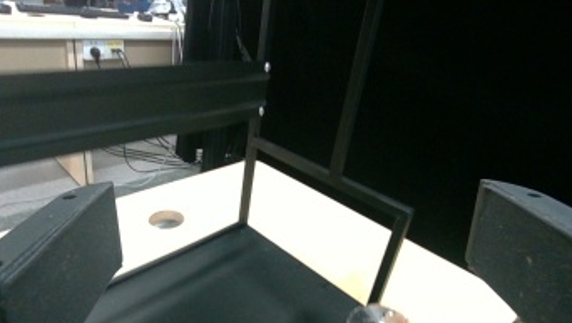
the spot at pixel (76,29) depth from viewpoint ... 53 inches.
the spot at pixel (357,169) distance to camera ... 49 inches.
distance from the spot at pixel (489,72) to the spot at pixel (136,131) ... 36 inches.
extra depth of the spot at pixel (554,39) over the spot at pixel (136,131) ... 22 inches.
the spot at pixel (328,47) / the spot at pixel (76,29) distance ... 38 inches.
more remote of the spot at pixel (280,288) and the spot at pixel (328,47) ... The spot at pixel (328,47).
true distance the spot at pixel (357,169) to the spot at pixel (280,288) ... 35 inches.
